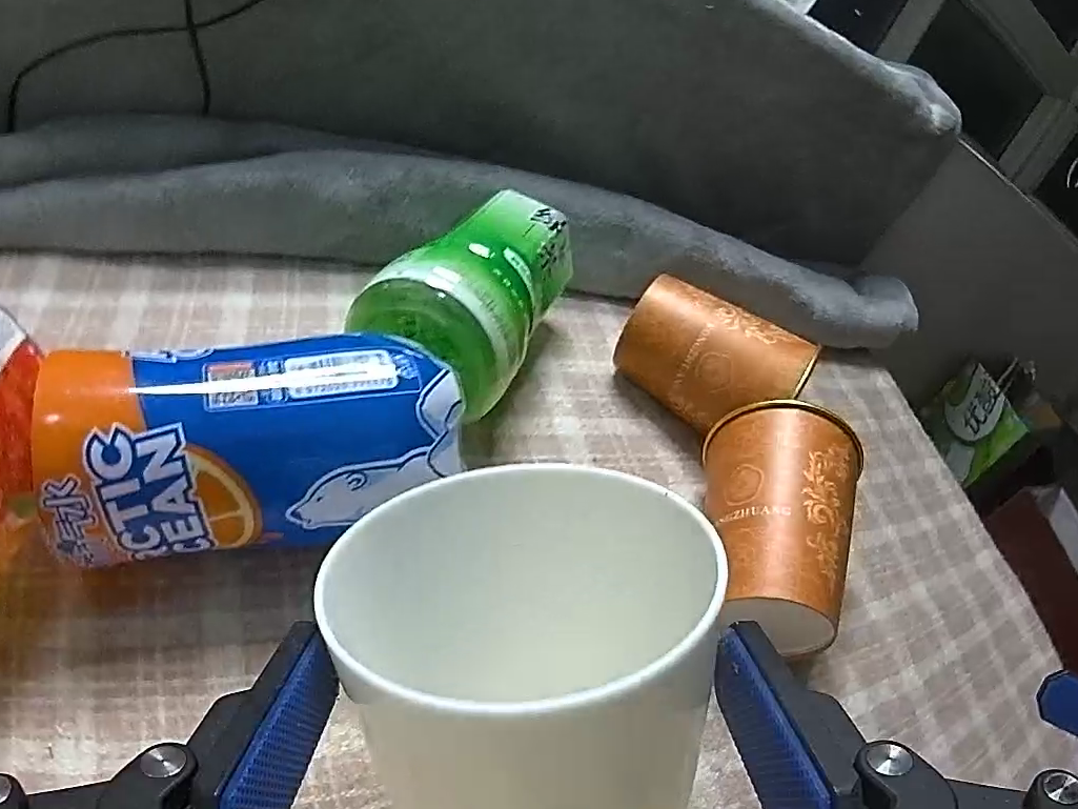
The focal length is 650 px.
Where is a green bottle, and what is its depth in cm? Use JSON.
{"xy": [472, 295], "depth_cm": 21.1}
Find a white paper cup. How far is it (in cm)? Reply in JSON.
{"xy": [519, 623], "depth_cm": 15.1}
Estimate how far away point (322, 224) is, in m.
0.272
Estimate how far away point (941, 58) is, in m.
1.047
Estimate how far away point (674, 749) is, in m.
0.104
